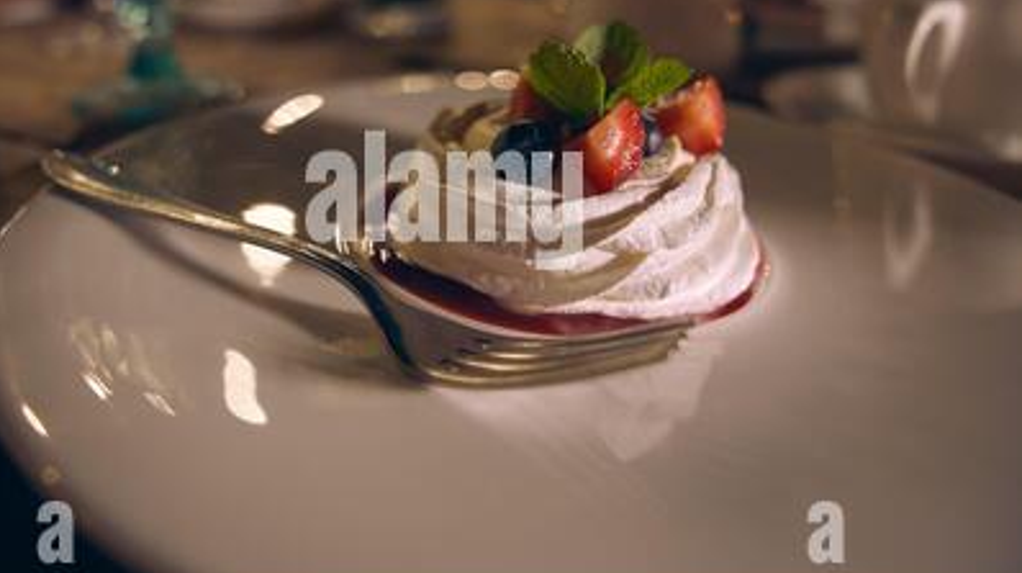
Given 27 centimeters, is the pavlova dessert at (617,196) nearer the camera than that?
No.
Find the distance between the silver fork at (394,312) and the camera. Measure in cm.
Approximately 40.2 centimeters.
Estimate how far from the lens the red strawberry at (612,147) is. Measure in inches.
Approximately 17.4 inches.
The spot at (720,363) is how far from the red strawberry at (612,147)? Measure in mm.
Approximately 77 millimeters.
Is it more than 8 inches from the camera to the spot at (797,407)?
Yes.
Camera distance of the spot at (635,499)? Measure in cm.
Approximately 34.0 centimeters.
